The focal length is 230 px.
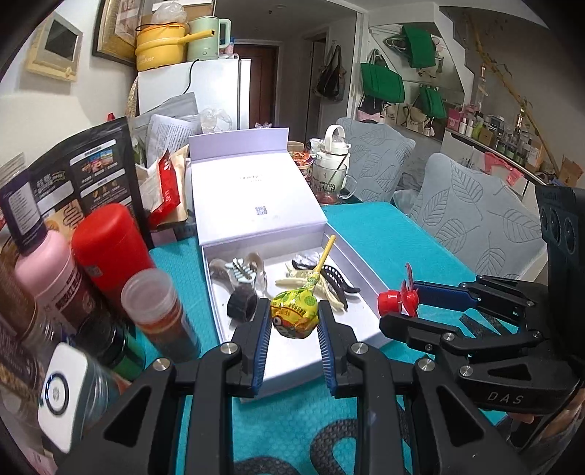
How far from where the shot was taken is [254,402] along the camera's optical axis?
0.207 metres

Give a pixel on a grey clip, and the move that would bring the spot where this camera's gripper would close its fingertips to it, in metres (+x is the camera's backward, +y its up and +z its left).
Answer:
(241,270), offset (-0.178, 0.002, 0.069)

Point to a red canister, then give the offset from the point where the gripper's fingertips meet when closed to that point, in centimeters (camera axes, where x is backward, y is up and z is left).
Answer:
[110, 249], offset (-7.3, 3.3, 21.6)

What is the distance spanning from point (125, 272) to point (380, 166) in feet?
2.801

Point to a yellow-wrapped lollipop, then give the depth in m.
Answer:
(294, 315), 0.104 m

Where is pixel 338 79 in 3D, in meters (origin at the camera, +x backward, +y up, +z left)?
(-1.715, 1.649, -0.465)

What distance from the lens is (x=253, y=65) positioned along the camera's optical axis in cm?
276.2

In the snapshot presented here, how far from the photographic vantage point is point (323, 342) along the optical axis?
9.4cm

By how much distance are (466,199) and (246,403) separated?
690 millimetres

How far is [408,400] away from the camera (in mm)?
60

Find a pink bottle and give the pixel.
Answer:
(44, 270)

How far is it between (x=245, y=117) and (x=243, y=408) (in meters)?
1.070

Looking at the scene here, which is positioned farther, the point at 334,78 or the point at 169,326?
the point at 334,78

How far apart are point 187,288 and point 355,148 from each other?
87.8cm

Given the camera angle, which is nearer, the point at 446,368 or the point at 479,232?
the point at 446,368

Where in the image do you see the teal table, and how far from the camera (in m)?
(384, 227), 0.492 m

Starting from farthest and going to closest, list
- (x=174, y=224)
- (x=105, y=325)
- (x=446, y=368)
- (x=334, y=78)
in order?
(x=334, y=78), (x=174, y=224), (x=105, y=325), (x=446, y=368)

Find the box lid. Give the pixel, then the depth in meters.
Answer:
(252, 194), 0.396 meters

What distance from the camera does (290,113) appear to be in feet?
10.078

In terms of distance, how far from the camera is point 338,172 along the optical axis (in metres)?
0.519

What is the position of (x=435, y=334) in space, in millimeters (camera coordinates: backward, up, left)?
(-101, -49, -82)

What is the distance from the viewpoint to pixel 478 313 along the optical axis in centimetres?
30.5

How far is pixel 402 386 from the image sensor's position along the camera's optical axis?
0.203ft
